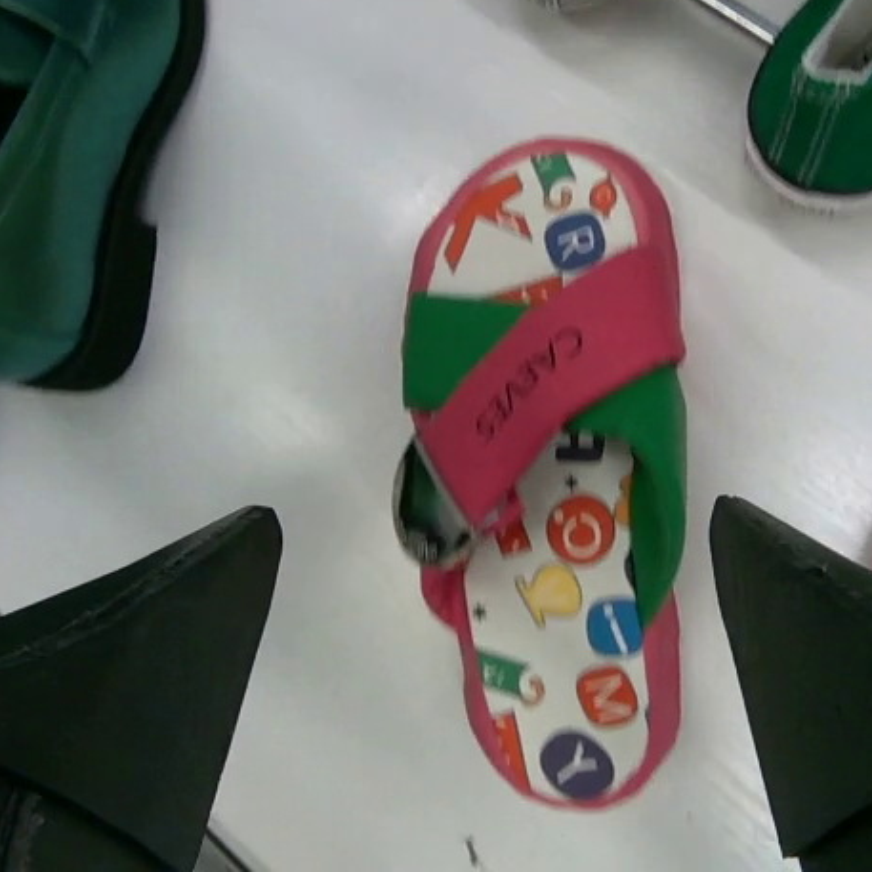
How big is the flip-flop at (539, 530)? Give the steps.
Real size ~ 24.5 cm
Opposite edges: (539, 142), (539, 798)
Apparent size = 798 - 142 = 656 px
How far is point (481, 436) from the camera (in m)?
0.246
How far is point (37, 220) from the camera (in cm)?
29.0
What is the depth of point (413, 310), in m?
0.287
